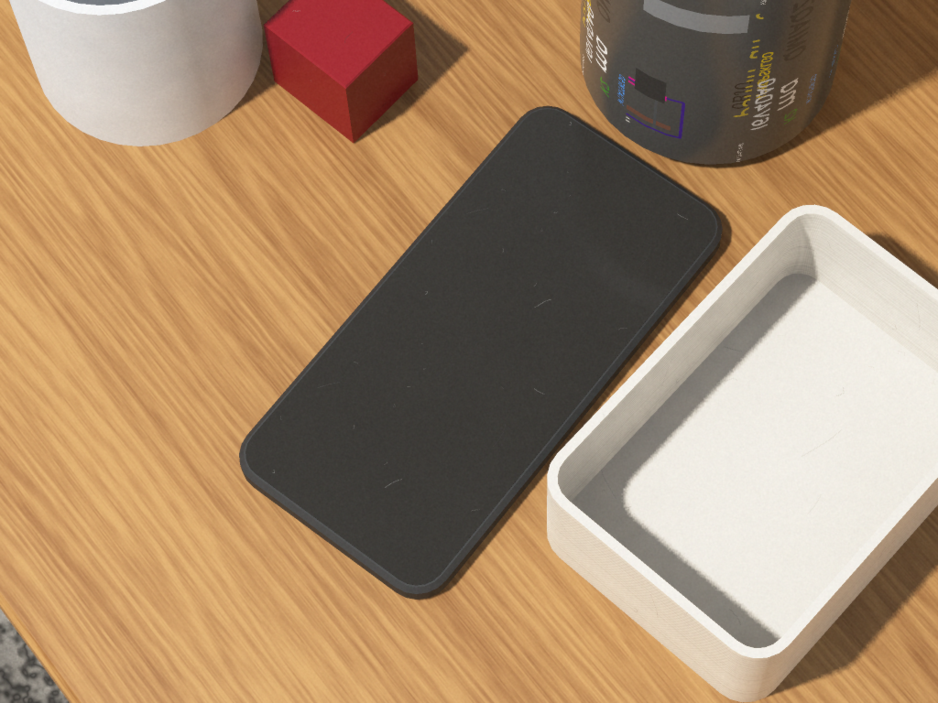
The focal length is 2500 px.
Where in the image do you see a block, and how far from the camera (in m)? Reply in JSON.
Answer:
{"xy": [343, 59], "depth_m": 0.725}

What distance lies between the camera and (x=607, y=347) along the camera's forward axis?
0.715 m

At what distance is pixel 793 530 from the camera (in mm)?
697

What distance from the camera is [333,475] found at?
2.302ft

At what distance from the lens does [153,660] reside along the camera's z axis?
690 millimetres

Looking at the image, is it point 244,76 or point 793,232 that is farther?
point 244,76

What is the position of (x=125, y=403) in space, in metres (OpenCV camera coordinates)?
(-0.099, 0.015, 0.721)

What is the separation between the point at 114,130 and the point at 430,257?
0.342 feet

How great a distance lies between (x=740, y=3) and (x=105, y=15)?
0.173 metres

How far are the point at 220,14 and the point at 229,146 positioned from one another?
0.053 meters

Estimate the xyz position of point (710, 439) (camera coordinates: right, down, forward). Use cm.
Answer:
(6.8, 2.5, 70.9)

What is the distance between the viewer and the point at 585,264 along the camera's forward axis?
2.381 ft

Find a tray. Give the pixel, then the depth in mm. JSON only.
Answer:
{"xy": [761, 455], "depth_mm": 706}

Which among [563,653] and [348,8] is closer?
[563,653]

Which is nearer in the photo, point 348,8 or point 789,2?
point 789,2

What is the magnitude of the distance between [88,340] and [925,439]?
243 mm

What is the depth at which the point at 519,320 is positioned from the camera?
71.9 cm

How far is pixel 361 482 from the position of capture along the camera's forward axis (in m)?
0.701

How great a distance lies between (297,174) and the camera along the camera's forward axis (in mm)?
749
